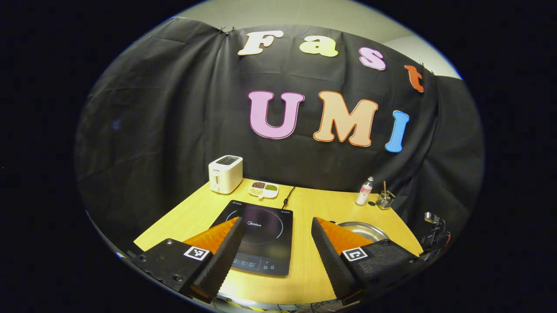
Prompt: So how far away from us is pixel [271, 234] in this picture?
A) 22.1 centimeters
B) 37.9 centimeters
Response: B

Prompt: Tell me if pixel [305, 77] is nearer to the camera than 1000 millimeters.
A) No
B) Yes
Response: B

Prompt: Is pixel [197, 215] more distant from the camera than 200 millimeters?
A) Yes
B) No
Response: A

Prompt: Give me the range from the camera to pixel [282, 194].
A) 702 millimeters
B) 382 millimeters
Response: A

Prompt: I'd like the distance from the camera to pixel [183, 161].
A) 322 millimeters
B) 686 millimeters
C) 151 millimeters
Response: B

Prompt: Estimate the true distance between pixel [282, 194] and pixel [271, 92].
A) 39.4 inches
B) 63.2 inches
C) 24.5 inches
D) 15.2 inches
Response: C

